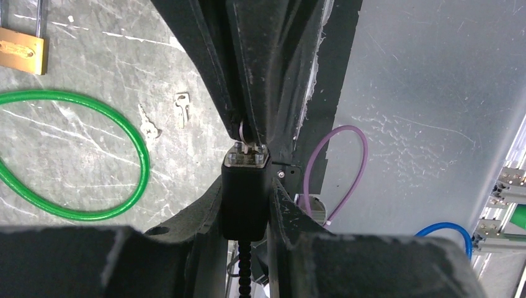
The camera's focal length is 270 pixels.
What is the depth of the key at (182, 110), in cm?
39.7
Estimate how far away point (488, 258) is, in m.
0.61
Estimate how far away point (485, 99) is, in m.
0.48
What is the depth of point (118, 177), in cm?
40.5
